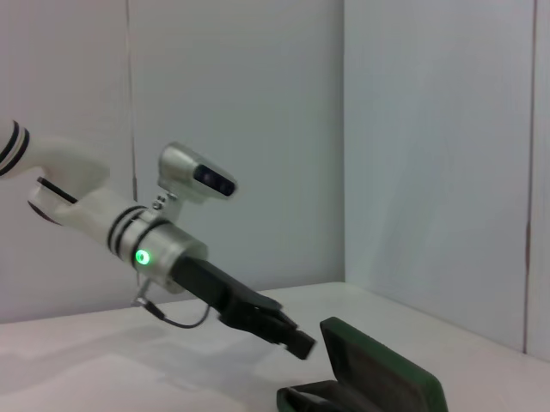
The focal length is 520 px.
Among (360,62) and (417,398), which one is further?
(360,62)

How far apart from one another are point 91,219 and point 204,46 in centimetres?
39.5

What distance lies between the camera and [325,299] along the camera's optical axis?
80.4 centimetres

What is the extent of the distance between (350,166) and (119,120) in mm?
372

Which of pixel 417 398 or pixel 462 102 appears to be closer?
pixel 417 398

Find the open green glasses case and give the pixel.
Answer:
[379,373]

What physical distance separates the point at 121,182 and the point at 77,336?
0.218 metres

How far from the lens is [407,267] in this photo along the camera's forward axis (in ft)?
2.441

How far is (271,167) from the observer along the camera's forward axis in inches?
33.23

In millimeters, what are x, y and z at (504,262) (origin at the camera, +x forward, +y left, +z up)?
(586, -249, -61)

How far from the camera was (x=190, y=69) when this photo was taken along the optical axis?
2.495 feet

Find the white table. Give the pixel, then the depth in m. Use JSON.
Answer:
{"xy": [85, 361], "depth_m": 0.574}

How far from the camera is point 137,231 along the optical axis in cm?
44.5

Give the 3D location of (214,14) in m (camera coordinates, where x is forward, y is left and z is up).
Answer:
(0.764, 0.097, 0.282)

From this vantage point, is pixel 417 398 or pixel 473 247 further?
pixel 473 247

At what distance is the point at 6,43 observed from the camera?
0.661m

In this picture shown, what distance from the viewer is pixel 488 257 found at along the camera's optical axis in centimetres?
60.7

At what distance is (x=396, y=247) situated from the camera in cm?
76.5

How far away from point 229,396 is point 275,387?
47 millimetres
